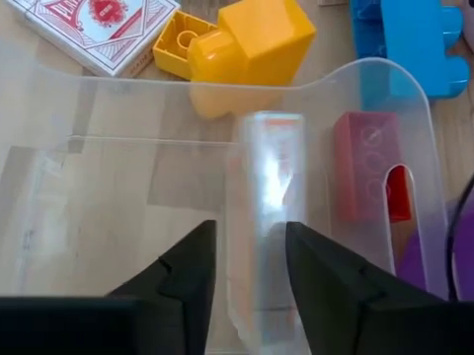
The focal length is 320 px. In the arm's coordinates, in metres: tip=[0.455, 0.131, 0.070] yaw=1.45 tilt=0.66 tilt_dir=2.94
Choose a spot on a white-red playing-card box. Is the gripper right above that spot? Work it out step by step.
White-red playing-card box: pixel (105, 31)
Going straight down, the gripper lands at: (251, 235)
Offset right in the picture ≈ -0.079 m
Offset up in the picture ≈ 0.128 m
Picture right, in the arm's axes = (cos(yaw), sin(yaw)) = (cos(1.45), sin(1.45)) = (0.121, 0.993)
Picture up, in the arm's axes = (-sin(yaw), cos(yaw)) = (-0.993, 0.121)
Move = offset right · picture right + offset up · picture up = -0.079 · (0.121, 0.993) + 0.128 · (-0.993, 0.121) = (-0.137, -0.063) m
Target = tip + move = (0.455, 0.131) + (-0.137, -0.063) = (0.318, 0.068) m
Distance to move = √((-0.137)² + (-0.063)²) = 0.151 m
Lined up (within 0.02 m)? 0.151 ≥ 0.02, so no
